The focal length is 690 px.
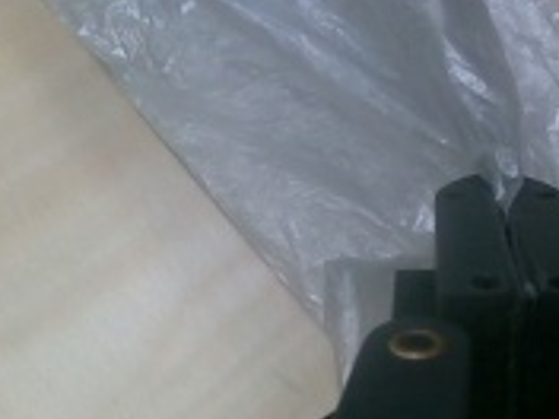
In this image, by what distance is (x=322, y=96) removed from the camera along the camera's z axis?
0.138 meters

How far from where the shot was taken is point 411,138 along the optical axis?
0.128 metres

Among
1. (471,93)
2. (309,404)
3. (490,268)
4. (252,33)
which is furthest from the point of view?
(309,404)

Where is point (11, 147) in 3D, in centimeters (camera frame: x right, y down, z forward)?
(-6.7, -1.6, 19.5)

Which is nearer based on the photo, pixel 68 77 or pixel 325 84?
pixel 325 84

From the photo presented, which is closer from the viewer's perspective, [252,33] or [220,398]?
[252,33]

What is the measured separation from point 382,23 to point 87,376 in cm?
11.2

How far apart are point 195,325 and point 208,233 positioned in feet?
0.077

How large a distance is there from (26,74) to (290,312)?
3.72 inches

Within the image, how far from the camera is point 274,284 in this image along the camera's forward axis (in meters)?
0.181

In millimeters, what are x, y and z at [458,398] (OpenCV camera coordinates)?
(17, 18, 63)

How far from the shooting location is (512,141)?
123 millimetres

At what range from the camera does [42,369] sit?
183 mm

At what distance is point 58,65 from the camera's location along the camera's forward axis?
0.200 metres

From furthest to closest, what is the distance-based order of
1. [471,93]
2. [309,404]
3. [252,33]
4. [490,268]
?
[309,404], [252,33], [471,93], [490,268]

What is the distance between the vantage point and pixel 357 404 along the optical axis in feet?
0.211

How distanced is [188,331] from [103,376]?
0.88 inches

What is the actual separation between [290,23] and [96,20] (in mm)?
42

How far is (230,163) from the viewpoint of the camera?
0.150 meters

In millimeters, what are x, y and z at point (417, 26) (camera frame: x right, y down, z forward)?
(26, -35, 129)

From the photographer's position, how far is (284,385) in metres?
0.176

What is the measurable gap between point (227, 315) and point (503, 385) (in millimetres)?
111

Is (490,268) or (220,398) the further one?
(220,398)
